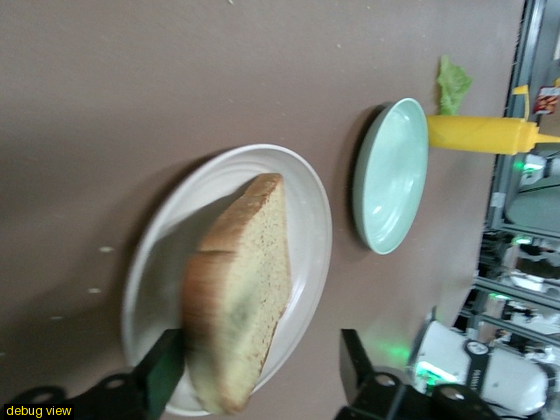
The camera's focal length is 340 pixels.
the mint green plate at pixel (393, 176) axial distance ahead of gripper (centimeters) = 31.7
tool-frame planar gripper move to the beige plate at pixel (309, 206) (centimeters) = right 3.4, up 5.6
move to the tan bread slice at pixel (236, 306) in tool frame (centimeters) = left 1.5, up 1.0, forward 2.2
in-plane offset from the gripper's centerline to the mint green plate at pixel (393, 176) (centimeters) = right 16.4, up 8.7
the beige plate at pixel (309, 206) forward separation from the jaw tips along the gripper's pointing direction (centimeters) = 15.0
